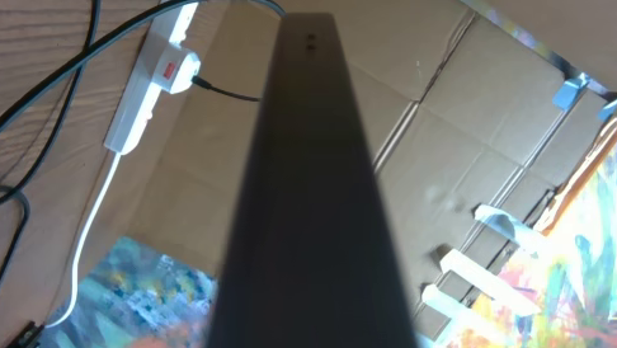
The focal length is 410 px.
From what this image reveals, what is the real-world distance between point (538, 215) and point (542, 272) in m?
0.176

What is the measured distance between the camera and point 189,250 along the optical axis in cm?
99.8

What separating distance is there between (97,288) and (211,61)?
0.632 meters

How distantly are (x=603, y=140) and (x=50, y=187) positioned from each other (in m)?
1.110

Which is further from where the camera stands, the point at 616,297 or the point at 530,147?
the point at 616,297

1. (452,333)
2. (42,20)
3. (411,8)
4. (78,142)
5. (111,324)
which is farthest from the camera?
(452,333)

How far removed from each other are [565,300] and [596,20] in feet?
2.666

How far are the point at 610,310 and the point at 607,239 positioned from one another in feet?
0.785

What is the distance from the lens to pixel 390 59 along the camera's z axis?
0.887 meters

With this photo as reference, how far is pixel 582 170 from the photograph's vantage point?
3.238 ft

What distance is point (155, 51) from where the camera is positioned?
452mm

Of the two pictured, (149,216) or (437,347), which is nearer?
(149,216)

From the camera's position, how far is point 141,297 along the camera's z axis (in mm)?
1034

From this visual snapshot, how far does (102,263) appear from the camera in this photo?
0.995 m

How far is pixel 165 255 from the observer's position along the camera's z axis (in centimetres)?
99.9

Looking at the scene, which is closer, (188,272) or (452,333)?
(188,272)

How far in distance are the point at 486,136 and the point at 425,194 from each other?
0.629 ft

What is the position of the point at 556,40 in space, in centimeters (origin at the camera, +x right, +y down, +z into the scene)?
(46.3, -25.0, 77.2)

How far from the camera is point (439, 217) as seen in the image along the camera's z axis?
3.306ft

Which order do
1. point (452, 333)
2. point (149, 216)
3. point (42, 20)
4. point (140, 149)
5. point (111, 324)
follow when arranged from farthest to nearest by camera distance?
point (452, 333) > point (111, 324) > point (149, 216) > point (140, 149) > point (42, 20)

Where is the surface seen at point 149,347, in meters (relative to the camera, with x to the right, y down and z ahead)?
(-0.427, 0.464, 1.085)

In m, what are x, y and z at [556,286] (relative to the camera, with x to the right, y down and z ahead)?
(0.673, 0.305, 1.099)

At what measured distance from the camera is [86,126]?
16.33 inches
